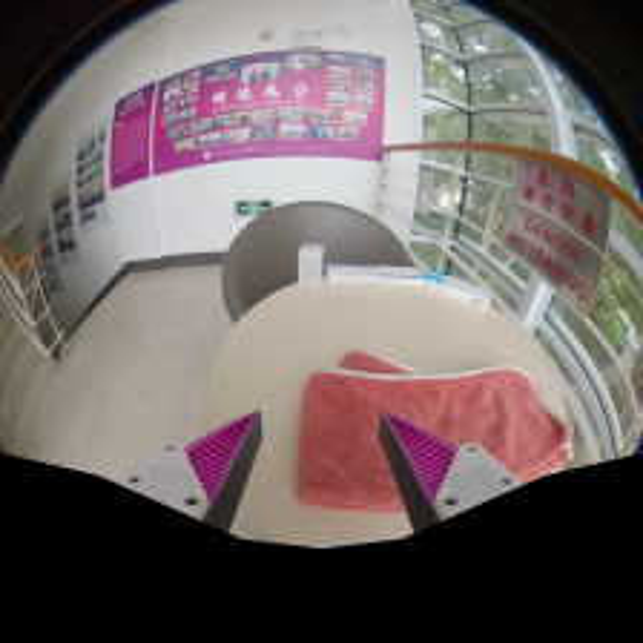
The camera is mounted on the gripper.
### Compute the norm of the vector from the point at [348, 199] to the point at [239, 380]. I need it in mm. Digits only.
2152

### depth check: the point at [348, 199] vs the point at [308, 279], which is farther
point at [348, 199]

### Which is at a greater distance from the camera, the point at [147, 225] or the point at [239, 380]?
point at [147, 225]

